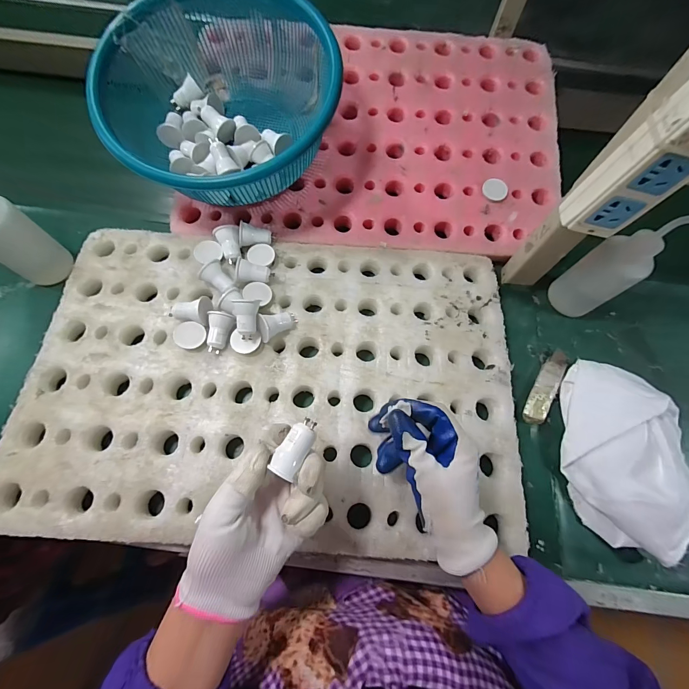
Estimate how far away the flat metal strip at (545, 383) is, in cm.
42.8
